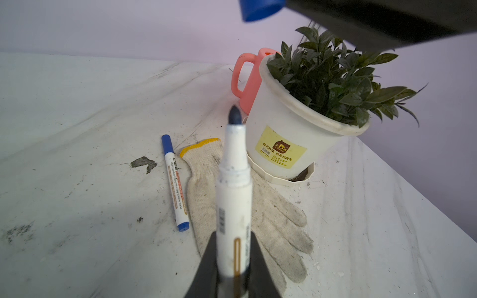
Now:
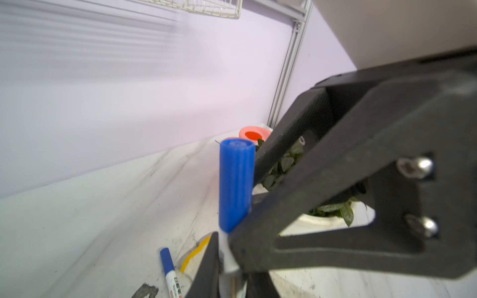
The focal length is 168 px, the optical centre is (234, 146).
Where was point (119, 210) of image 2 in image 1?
[125, 96]
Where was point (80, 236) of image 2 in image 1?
[85, 105]
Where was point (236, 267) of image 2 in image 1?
moved
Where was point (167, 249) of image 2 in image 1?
[168, 135]
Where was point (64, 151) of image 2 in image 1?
[70, 19]
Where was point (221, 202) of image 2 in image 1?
moved
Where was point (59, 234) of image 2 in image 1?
[65, 97]
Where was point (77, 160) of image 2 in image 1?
[84, 36]
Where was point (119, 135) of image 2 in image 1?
[130, 22]
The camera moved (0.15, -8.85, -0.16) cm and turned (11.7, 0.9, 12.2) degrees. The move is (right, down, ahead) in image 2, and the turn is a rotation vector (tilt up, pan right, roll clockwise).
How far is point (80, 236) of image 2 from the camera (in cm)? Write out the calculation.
In image 1: (85, 105)
Lens distortion: small, but non-square pixels can throw off triangulation
Depth ≈ 26.3 cm
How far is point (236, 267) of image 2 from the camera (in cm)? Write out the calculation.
In image 1: it moved, so can't triangulate
Depth ≈ 6.7 cm
